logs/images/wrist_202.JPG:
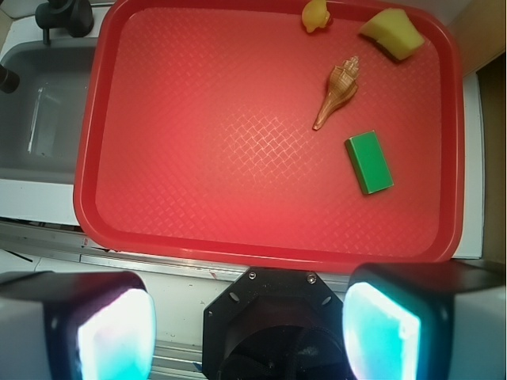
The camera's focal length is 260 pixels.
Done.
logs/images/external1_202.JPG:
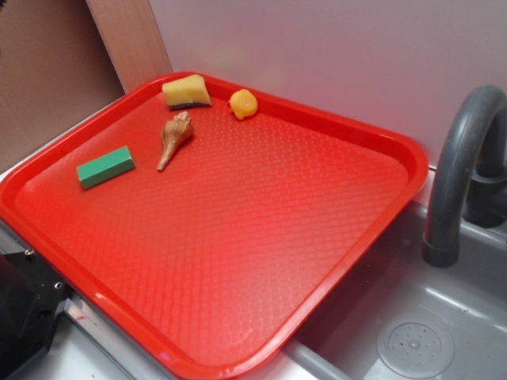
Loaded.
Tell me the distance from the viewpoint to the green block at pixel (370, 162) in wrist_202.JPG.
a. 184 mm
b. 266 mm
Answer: b
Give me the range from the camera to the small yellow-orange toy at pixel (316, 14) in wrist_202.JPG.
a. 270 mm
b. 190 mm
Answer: a
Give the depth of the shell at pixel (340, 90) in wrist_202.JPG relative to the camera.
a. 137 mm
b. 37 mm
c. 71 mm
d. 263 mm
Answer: d
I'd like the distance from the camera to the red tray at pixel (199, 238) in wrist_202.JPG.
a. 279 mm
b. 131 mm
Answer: a
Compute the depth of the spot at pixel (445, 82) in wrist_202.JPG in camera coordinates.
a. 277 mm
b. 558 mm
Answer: a
